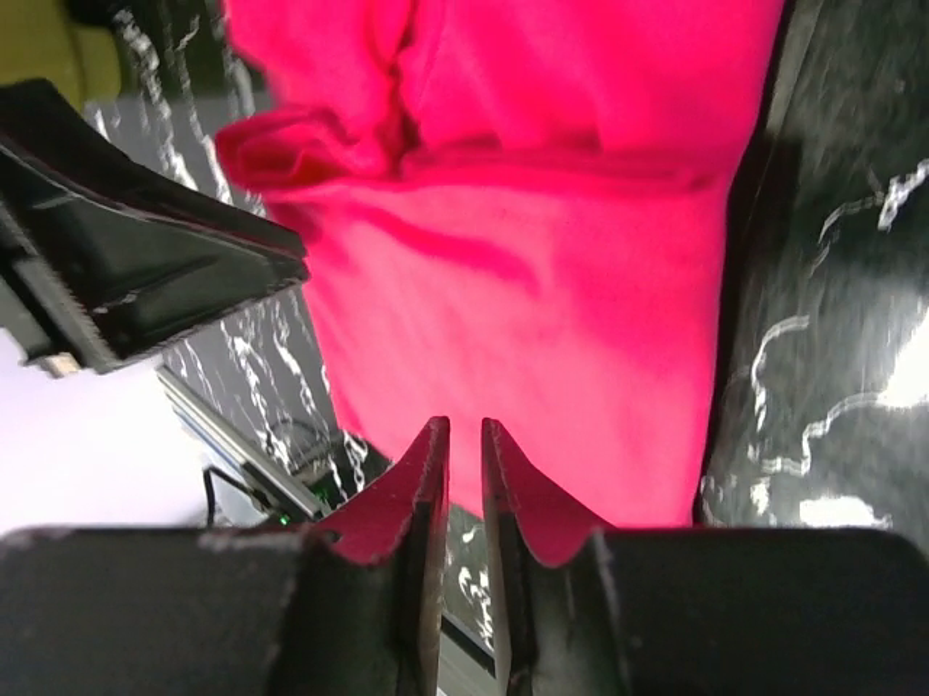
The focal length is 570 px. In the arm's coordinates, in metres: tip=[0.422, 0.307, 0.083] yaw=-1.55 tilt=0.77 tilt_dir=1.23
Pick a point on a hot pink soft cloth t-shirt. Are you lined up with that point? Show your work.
Hot pink soft cloth t-shirt: at (501, 174)
Going straight down, the gripper lands at: (586, 334)
Gap right in the picture ≈ -0.030 m
Gap up in the picture ≈ 0.048 m
Picture right, in the arm's axes = (cos(yaw), sin(yaw)) = (cos(-1.55), sin(-1.55)) = (0.021, -1.000)
Picture up, in the arm's axes = (-sin(yaw), cos(yaw)) = (1.000, 0.021)
Move = gap right × picture right + gap up × picture up = -0.030 × (0.021, -1.000) + 0.048 × (1.000, 0.021) = (0.047, 0.031) m
Goal = tip + move = (0.422, 0.307) + (0.047, 0.031) = (0.469, 0.338) m
Distance to move = √(0.047² + 0.031²) = 0.056 m
Lined up (within 0.02 m)? 0.056 ≥ 0.02, so no
